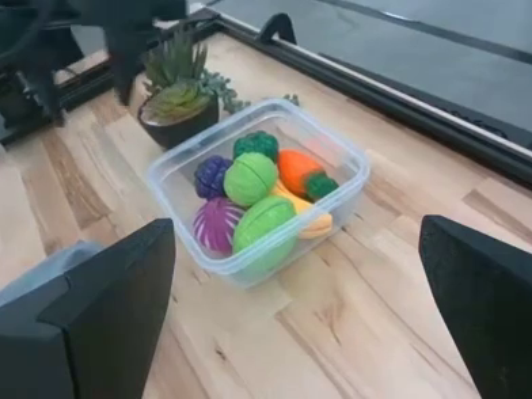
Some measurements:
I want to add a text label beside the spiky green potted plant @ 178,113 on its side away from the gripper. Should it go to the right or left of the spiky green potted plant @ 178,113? left
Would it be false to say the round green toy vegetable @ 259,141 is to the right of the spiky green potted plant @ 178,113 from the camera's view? no
